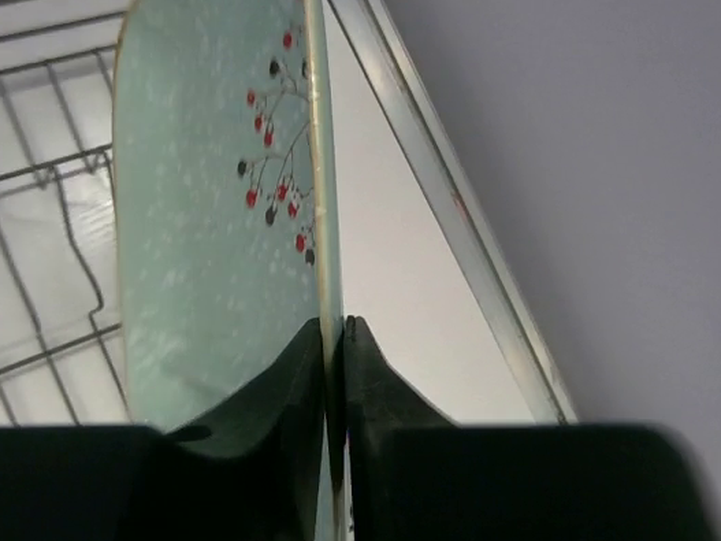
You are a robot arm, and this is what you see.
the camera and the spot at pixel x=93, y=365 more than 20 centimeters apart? yes
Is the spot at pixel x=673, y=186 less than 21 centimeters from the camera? no
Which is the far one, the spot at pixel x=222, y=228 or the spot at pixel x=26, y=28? Of the spot at pixel x=222, y=228 and the spot at pixel x=26, y=28, the more distant from the viewpoint is the spot at pixel x=26, y=28.
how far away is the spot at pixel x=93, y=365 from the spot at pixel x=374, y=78 The spot at pixel x=93, y=365 lies at a distance from the spot at pixel x=374, y=78 of about 30.4 centimeters.
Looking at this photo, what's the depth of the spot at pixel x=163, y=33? From the viewpoint of this photo, the spot at pixel x=163, y=33 is 18.6 centimeters away.
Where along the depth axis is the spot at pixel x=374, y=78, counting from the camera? From the viewpoint of this photo, the spot at pixel x=374, y=78 is 44.3 centimeters away.
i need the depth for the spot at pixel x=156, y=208 The distance between the lens and the spot at pixel x=156, y=208 is 20.1 centimeters.
